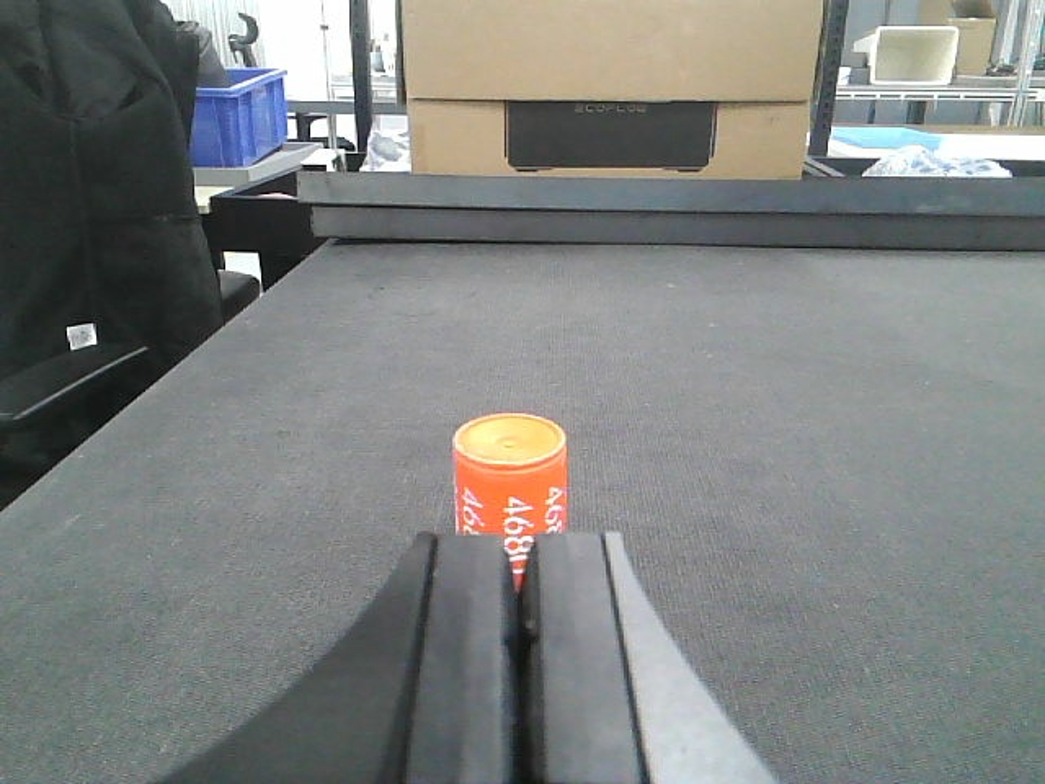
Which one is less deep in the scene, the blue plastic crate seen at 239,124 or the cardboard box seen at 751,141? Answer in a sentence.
Looking at the blue plastic crate seen at 239,124 and the cardboard box seen at 751,141, what sits nearer the lens is the cardboard box.

